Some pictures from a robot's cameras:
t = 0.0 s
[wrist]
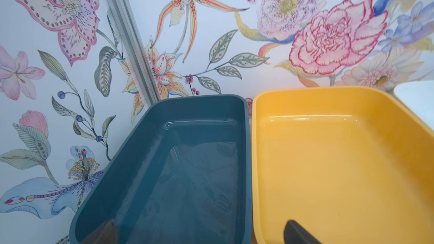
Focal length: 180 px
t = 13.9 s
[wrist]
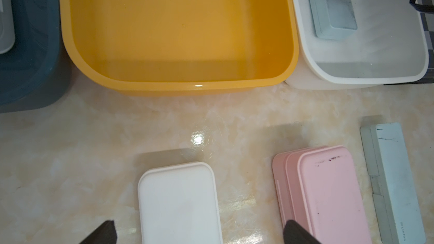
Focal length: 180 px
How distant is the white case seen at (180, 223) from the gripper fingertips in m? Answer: ~0.110m
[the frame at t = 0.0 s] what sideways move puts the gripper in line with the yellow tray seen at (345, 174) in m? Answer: Right 0.244m
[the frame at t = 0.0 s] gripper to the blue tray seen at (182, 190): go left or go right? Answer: Left
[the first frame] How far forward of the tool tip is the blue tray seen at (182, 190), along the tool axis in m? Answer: ~0.189m
